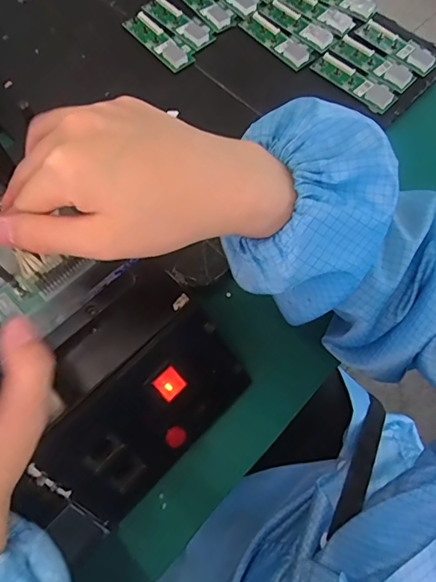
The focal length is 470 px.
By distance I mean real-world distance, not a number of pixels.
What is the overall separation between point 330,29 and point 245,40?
0.341 feet

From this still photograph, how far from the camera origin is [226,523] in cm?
55.6

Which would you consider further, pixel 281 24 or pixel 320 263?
pixel 281 24

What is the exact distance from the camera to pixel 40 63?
524 millimetres

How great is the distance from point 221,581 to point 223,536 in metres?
0.040

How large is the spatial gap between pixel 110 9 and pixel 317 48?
25.8 cm

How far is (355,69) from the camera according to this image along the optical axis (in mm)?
502

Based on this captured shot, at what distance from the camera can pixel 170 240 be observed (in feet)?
0.754

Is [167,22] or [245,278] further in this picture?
[167,22]

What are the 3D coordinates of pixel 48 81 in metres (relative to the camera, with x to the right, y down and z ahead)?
(-0.189, -0.236, 0.517)

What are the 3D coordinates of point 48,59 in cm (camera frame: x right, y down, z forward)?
(-19.5, -26.6, 52.6)

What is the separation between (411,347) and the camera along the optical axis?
31.3 cm

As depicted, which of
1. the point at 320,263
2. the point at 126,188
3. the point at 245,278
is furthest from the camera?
the point at 245,278

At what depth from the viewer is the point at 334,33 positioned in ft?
1.717

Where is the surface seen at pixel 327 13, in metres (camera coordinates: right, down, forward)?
(0.133, -0.336, 0.531)

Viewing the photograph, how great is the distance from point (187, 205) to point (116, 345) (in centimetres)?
15.1

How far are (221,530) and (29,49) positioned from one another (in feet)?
1.922

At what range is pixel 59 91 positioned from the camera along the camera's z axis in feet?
1.688

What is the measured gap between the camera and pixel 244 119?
1.605 ft

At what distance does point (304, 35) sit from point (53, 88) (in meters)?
0.296

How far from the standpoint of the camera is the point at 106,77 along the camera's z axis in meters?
0.521

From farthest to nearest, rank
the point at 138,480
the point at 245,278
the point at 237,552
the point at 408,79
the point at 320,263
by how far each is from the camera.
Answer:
the point at 237,552, the point at 408,79, the point at 138,480, the point at 245,278, the point at 320,263

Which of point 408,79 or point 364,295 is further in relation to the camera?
point 408,79
